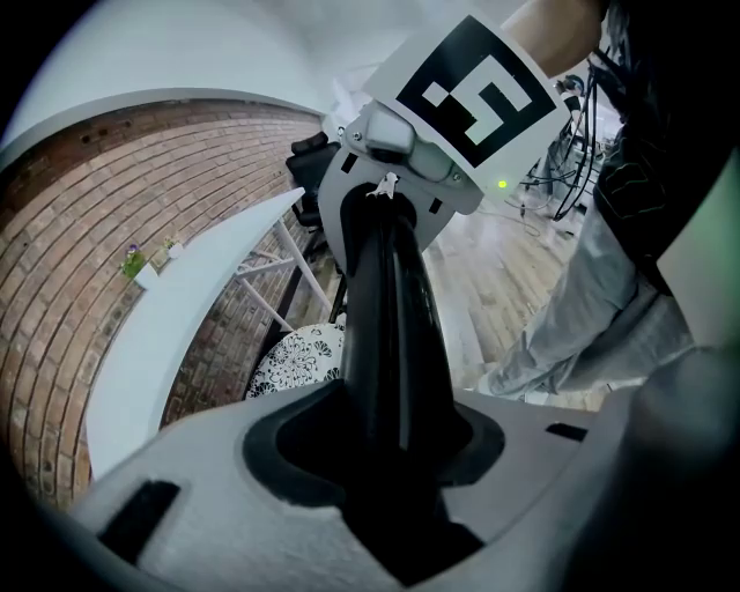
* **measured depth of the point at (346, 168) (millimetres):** 109
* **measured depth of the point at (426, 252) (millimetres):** 1251
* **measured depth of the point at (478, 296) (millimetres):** 909
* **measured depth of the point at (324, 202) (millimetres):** 131
